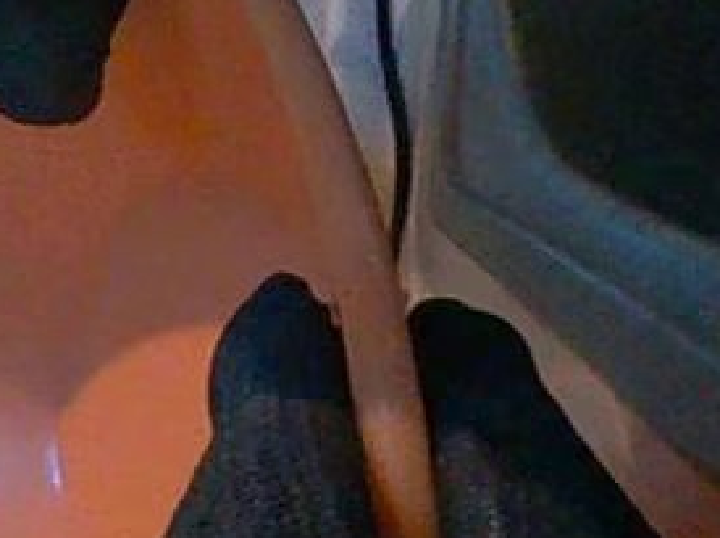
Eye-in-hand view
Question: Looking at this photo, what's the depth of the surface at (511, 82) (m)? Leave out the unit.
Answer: 0.322

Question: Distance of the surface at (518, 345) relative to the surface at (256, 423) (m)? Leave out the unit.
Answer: 0.023

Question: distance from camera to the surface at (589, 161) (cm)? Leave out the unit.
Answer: 27.3

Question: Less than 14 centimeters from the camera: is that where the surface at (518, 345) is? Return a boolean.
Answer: True

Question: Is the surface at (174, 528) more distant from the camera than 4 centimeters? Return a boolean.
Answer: True

